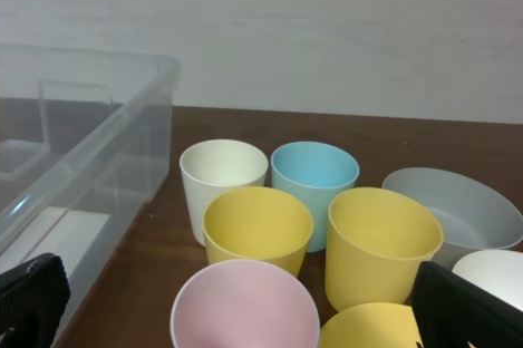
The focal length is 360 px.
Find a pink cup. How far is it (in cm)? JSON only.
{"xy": [243, 315], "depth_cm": 23.0}
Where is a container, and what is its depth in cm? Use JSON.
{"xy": [26, 127], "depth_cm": 46.7}
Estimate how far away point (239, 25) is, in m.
0.543
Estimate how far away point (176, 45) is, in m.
0.566
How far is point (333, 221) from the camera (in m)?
0.275
